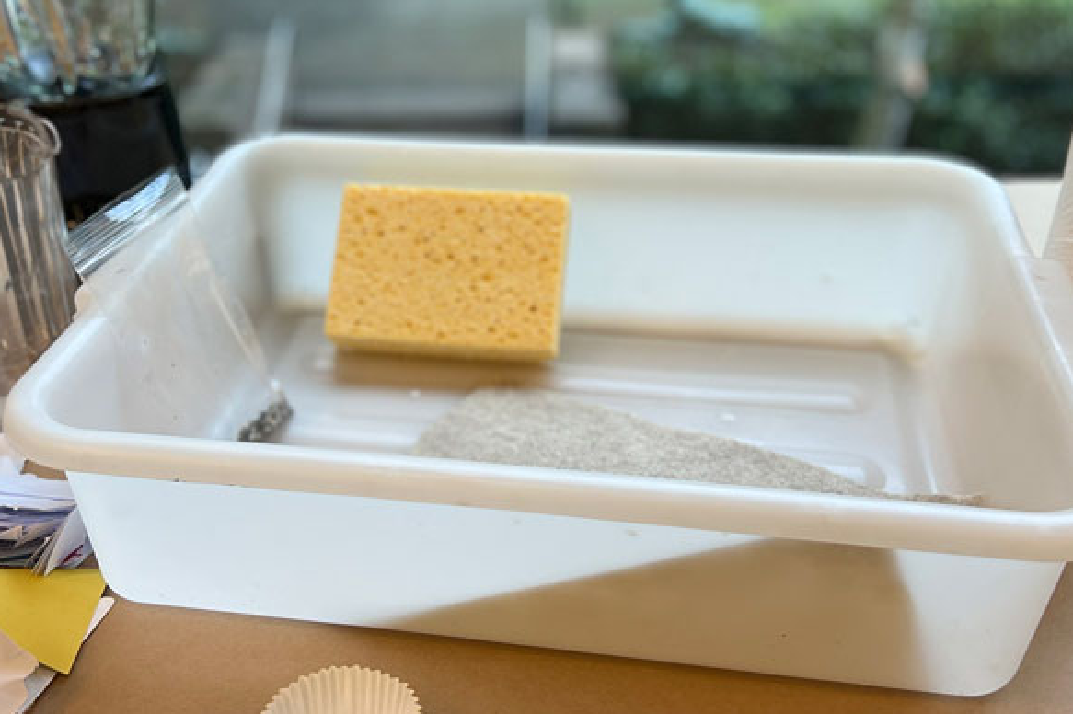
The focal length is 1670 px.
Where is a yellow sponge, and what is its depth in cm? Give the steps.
Pixel: (449, 273)
Endpoints: (332, 271), (562, 273)
Span in the image = √((562 − 332)² + (273 − 271)²) = 230 px
True span ≈ 12.9 cm
Distance from the camera = focal length × true span / span in the image = 1670 × 12.9 / 230 = 93.7 cm
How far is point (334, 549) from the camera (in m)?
0.736
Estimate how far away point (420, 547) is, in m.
0.724
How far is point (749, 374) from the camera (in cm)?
92.6
